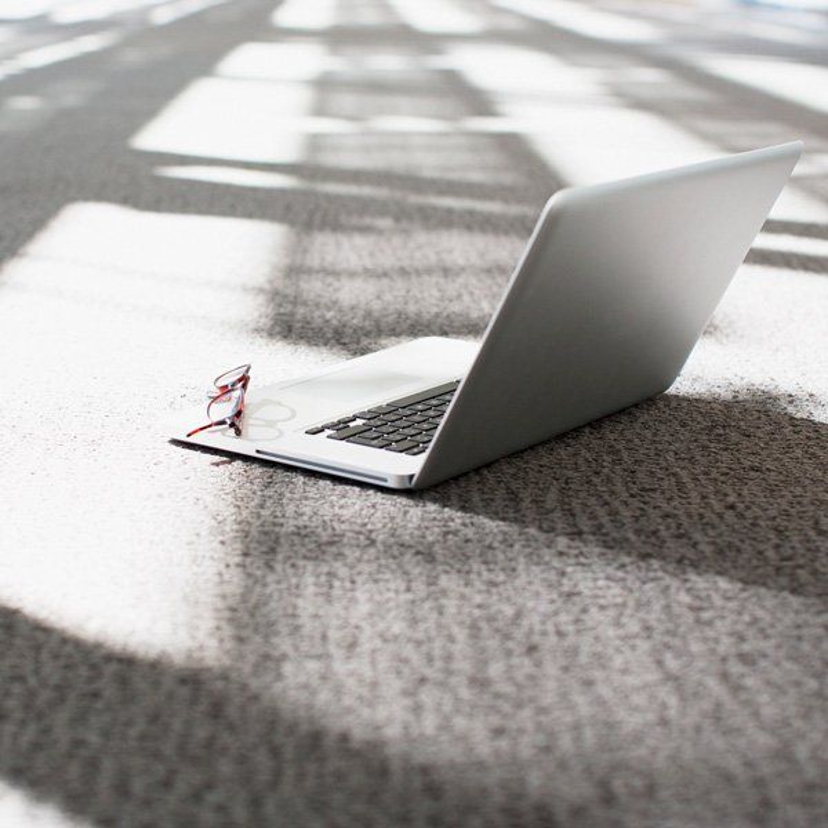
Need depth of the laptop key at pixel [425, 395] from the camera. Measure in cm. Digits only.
172.9
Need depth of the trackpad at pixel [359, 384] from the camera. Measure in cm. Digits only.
176.2
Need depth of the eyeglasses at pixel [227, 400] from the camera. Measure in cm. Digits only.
170.9
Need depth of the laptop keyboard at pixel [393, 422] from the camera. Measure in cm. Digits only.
165.9
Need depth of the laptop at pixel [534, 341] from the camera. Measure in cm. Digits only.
152.2
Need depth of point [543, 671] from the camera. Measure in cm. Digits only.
135.5
